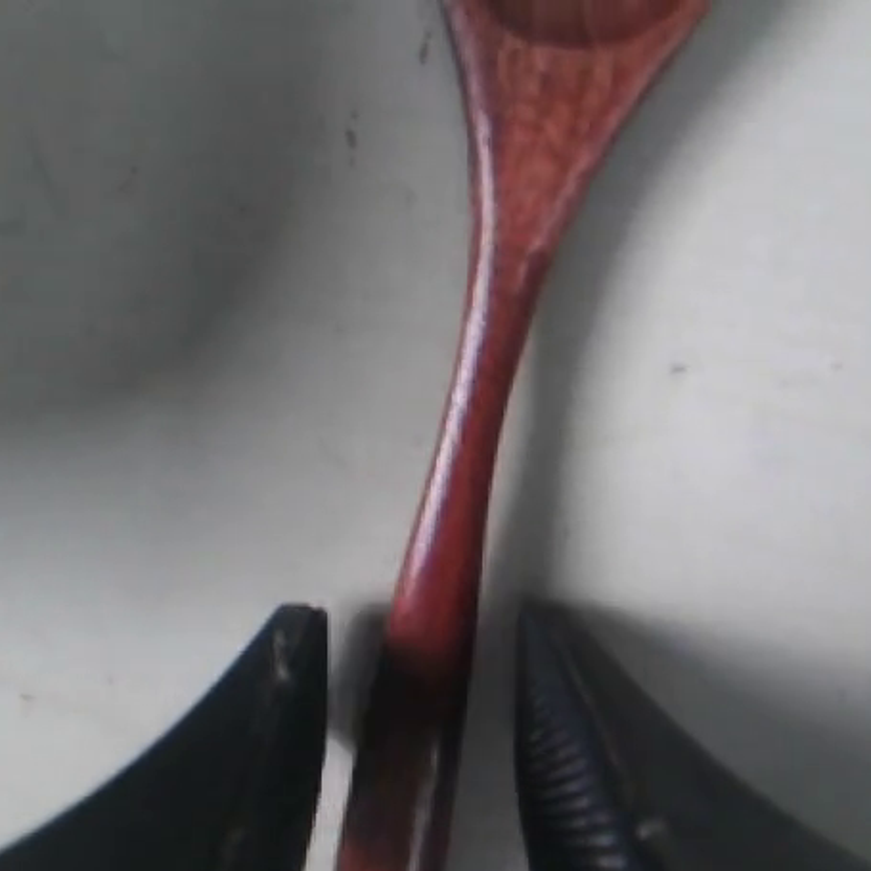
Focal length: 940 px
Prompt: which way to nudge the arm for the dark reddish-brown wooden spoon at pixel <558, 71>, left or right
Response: right

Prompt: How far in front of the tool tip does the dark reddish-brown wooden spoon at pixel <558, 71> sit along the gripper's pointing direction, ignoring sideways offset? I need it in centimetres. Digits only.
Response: 0.8

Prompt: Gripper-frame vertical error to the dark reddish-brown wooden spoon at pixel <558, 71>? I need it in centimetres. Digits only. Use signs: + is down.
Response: -7.1

